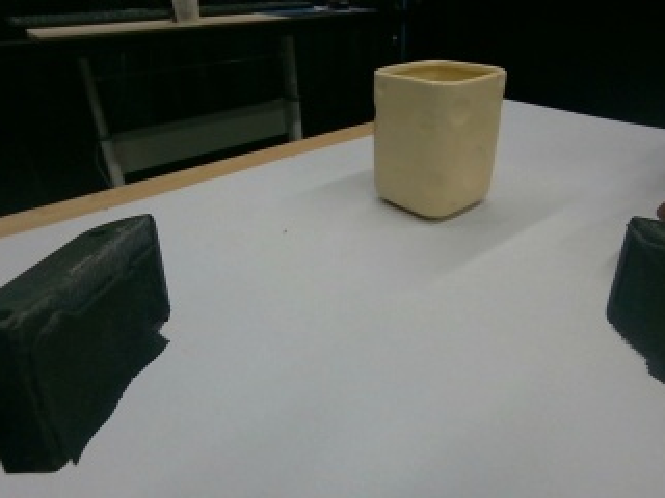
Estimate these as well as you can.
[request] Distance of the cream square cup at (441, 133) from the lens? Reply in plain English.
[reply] The camera is 12.6 inches from the cream square cup at (441, 133).
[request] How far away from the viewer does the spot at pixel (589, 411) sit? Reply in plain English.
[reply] The depth is 7.9 inches.
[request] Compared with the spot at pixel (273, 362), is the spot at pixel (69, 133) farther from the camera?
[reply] yep
